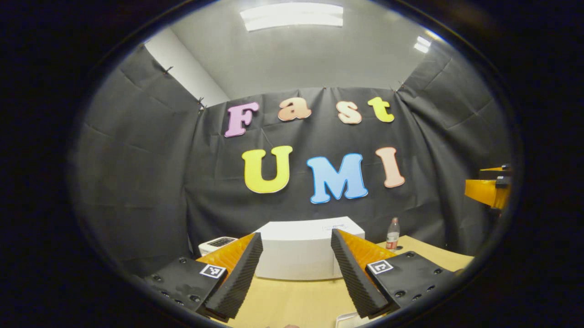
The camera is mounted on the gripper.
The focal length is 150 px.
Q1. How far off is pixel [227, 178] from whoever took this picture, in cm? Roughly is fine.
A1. 94 cm from the camera.

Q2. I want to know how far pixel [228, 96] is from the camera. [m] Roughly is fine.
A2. About 2.60 m from the camera.

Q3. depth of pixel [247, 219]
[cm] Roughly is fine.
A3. 86 cm from the camera.

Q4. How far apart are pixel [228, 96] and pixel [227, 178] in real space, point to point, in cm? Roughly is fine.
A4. approx 261 cm

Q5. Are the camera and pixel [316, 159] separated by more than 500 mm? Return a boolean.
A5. True

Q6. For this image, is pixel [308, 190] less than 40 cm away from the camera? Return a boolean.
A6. False

